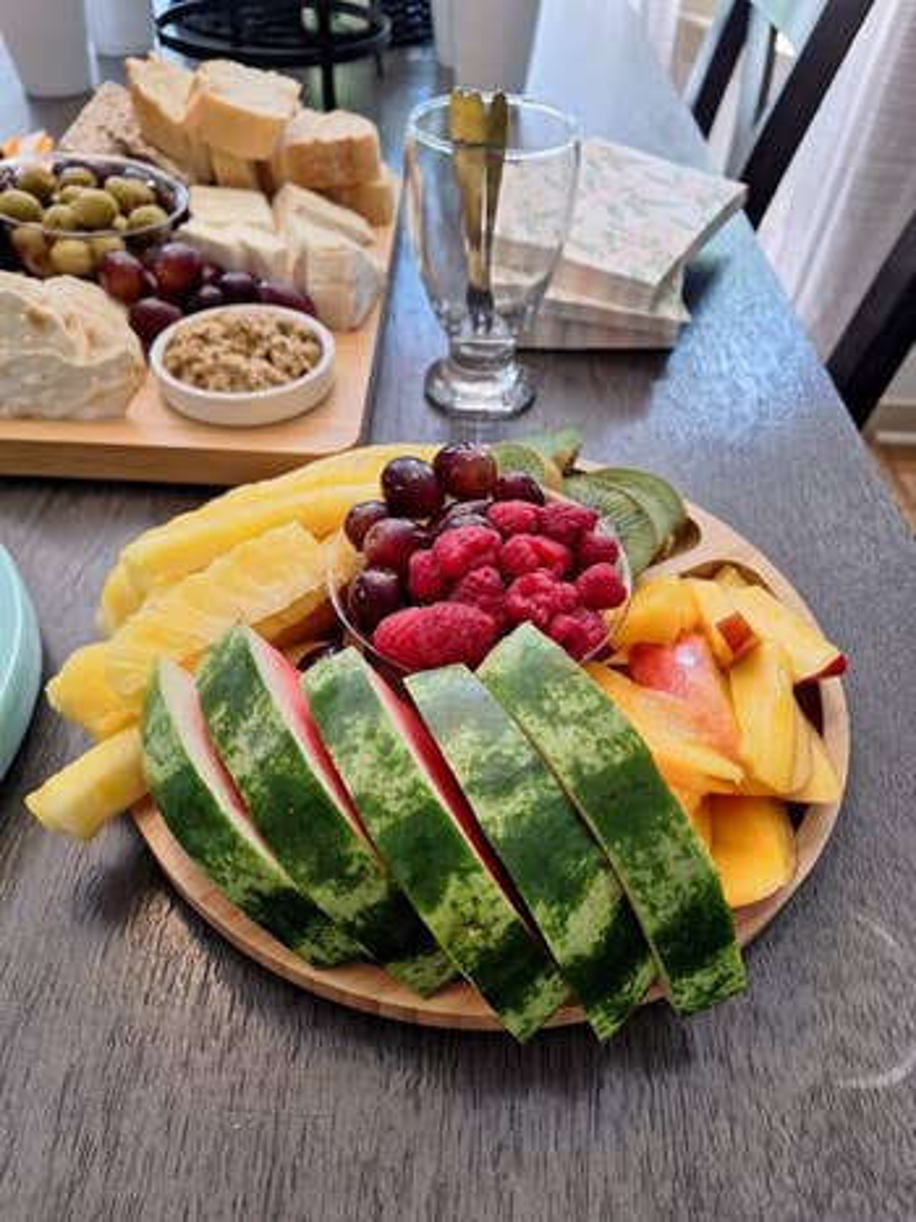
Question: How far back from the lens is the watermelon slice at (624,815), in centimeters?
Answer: 56.5

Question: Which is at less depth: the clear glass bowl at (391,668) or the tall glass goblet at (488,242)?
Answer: clear glass bowl

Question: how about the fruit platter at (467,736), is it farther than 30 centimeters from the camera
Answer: yes

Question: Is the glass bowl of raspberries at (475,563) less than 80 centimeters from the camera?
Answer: yes

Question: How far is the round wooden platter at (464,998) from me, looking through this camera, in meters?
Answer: 0.588

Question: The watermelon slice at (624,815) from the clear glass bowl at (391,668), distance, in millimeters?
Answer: 131

